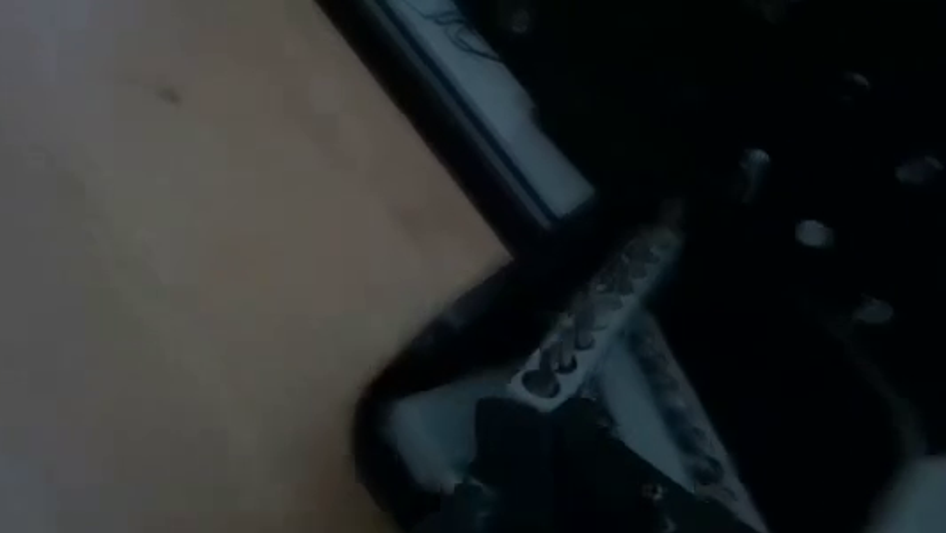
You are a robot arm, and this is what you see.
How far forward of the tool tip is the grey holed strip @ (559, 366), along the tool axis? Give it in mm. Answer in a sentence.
In the gripper's forward direction, the gap from the tips to the grey holed strip @ (559, 366) measures 17 mm.
